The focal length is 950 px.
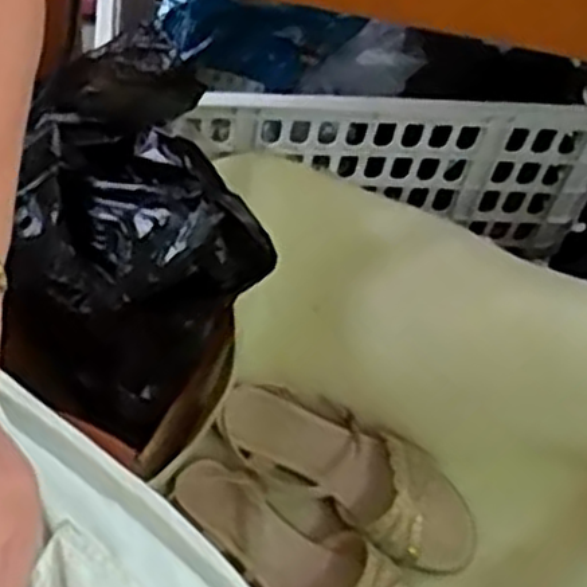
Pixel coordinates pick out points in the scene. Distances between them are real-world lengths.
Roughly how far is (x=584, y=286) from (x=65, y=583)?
1.801 ft

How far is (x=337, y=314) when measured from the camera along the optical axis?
0.884 m

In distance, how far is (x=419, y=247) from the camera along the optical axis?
0.850m

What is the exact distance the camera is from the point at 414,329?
2.815 ft

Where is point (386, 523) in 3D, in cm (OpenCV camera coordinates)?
(7.5, 18.8, 81.7)

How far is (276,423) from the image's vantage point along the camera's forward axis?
0.877 m

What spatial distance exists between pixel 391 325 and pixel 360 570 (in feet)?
0.680

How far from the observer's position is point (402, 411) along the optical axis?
2.842ft

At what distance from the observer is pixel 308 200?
0.878 meters

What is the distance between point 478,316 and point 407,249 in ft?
0.279

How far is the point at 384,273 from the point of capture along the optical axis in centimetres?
86.3

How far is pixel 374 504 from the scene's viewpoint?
832 mm

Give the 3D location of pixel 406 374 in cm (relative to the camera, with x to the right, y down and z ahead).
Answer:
(9.9, 6.9, 86.4)

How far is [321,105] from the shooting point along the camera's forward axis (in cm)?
79.3

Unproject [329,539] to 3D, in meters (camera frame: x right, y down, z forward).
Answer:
(0.029, 0.205, 0.830)

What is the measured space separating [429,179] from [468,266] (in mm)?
115

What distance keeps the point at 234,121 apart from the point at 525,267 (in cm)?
27.7
